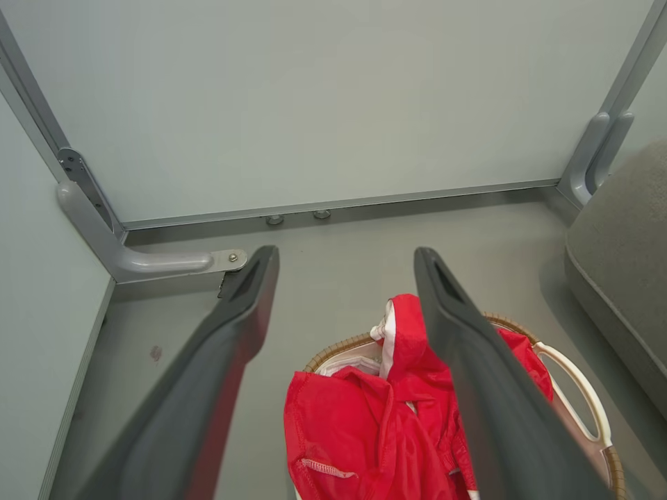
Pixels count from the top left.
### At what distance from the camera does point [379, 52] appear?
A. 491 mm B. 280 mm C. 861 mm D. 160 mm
A

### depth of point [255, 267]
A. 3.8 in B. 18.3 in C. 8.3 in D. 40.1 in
A

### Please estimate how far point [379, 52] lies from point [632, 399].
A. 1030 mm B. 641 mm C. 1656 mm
B

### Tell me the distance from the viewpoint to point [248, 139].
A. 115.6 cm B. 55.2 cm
B

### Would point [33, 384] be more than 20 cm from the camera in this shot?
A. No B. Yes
B

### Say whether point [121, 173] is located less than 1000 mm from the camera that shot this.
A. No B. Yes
B

